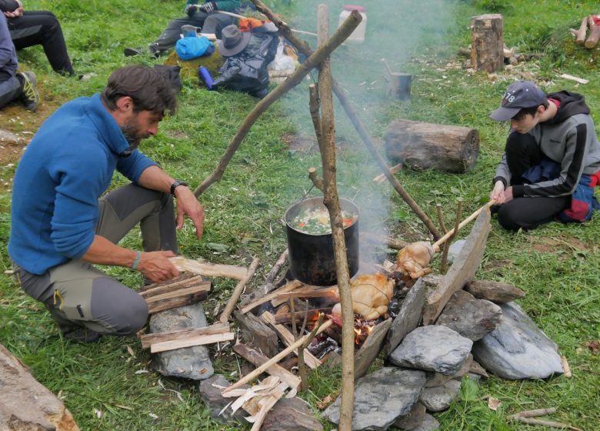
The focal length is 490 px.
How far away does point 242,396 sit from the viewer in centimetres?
321

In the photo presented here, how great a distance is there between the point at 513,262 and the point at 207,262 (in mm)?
2938

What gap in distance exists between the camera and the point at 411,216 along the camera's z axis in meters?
5.47

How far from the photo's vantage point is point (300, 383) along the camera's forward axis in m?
3.37

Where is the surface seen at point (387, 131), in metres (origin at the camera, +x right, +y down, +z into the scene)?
(1.17, -1.13, 6.60)

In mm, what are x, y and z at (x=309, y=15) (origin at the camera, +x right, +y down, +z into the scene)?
(260, -5424, 13297)

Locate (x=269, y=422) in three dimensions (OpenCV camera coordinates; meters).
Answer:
(-0.19, 1.31, 3.10)

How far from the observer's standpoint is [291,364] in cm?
360

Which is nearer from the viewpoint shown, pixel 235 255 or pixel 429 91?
pixel 235 255

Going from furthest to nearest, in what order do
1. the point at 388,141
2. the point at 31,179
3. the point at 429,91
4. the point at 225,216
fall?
the point at 429,91, the point at 388,141, the point at 225,216, the point at 31,179

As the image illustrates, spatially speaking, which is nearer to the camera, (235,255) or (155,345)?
(155,345)

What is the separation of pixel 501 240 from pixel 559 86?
18.2 ft

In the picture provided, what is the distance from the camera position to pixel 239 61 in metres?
8.65

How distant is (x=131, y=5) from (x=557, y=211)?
1214cm

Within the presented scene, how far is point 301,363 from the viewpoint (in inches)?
127

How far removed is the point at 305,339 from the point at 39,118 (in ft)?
19.4

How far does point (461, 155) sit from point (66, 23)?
32.5 ft

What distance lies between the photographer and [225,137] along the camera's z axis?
288 inches

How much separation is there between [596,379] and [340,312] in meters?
1.84

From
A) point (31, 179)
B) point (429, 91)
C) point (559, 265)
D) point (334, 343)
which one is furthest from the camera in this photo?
point (429, 91)

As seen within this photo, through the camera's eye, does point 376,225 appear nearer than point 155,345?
No

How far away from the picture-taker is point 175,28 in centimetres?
1045

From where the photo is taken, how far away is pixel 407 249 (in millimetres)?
4273
